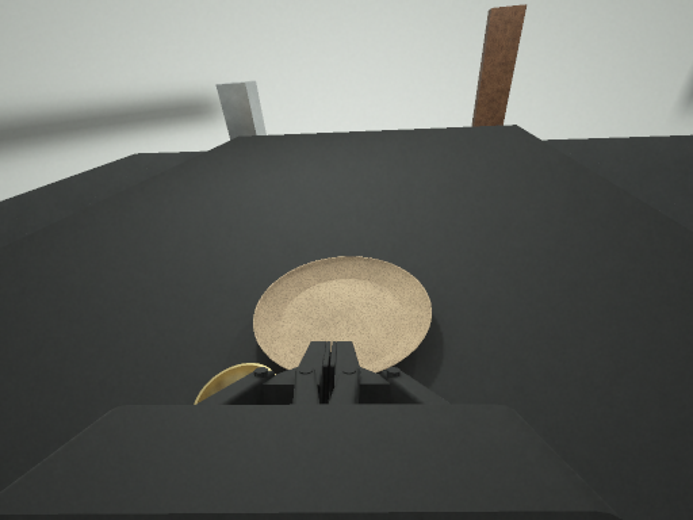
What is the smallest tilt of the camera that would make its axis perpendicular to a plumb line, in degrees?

33 deg

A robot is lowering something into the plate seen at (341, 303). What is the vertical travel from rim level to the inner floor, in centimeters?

1.8cm

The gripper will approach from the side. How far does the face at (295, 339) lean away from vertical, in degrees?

90 deg

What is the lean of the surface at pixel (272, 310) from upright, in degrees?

53 deg

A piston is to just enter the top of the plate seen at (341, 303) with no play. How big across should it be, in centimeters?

17.1cm

